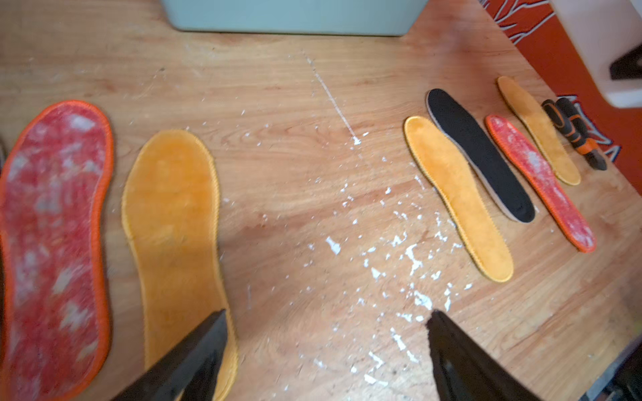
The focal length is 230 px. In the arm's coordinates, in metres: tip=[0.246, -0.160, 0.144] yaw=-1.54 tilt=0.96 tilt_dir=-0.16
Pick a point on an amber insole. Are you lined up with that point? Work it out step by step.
Amber insole: pixel (174, 225)
Spot straight below the gripper: (289, 318)
Offset right in the picture ~ -0.111 m
Offset up in the picture ~ 0.073 m
Picture right, in the arm's axes = (cos(yaw), sin(yaw)) = (cos(-1.54), sin(-1.54)) = (0.031, -1.000)
Picture up, in the arm's axes = (-sin(yaw), cos(yaw)) = (1.000, 0.031)
Move = offset right * picture right + offset up * picture up = -0.111 * (0.031, -1.000) + 0.073 * (1.000, 0.031) = (0.070, 0.113) m
New position = tip + move = (0.246, -0.160) + (0.070, 0.113) = (0.316, -0.047) m
Length of the move = sqrt(0.070**2 + 0.113**2) = 0.133 m
Lined up (within 0.02 m)? 0.133 >= 0.02, so no
